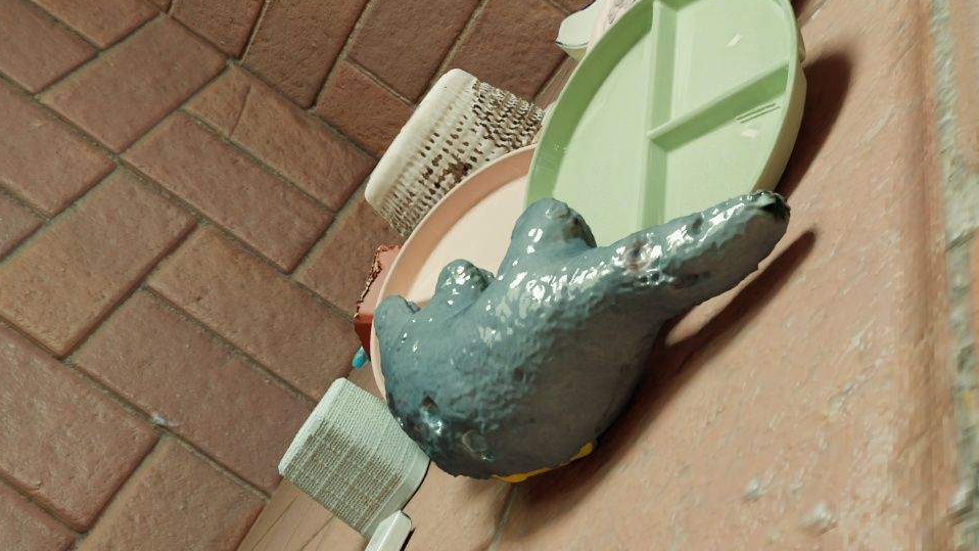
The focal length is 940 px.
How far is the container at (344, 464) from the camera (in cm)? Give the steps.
Opposite edges: (299, 429), (411, 531)
True size: about 14.0 cm
Size in the image = sqrt((411 - 299)^2 + (531 - 429)^2) = 151 px
Distance from the camera = focal length * true size / size in the image = 940 * 14.0 / 151 = 87.2 cm
